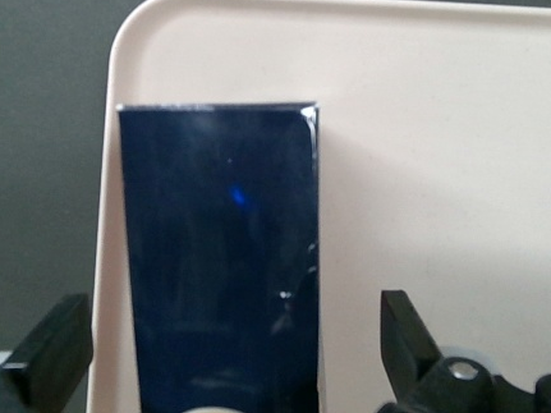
Relative to where the jaws point in the wrist view, the box at (220,256) is 1.7cm up.
